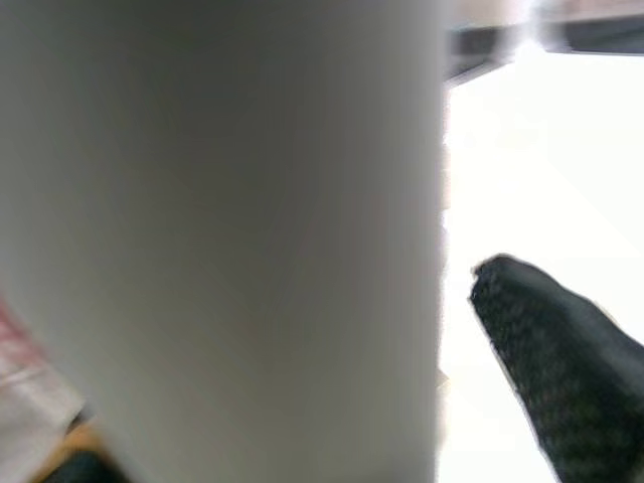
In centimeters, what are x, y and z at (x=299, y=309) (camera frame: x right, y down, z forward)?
(-0.3, 0.8, 4.6)

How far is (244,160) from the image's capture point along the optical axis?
0.054m

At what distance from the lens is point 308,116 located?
54 millimetres

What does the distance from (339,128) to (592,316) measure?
0.049 meters

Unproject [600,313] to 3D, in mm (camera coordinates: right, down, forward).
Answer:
(44, 12, 65)

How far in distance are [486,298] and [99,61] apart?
80 millimetres

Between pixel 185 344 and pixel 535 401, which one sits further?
pixel 535 401

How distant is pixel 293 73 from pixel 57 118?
31 mm

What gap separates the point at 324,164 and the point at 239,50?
1.8 cm

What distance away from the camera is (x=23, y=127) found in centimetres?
5.3

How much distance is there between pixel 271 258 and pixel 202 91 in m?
0.024

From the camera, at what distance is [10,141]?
5.4cm

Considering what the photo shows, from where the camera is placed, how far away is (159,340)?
4.6 centimetres

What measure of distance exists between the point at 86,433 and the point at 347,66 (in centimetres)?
6.5

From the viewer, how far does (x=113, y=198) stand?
5.5cm

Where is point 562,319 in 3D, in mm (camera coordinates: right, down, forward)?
(40, 14, 67)

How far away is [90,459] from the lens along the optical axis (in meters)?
0.060

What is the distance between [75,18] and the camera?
0.162 feet

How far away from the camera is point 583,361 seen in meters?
0.062
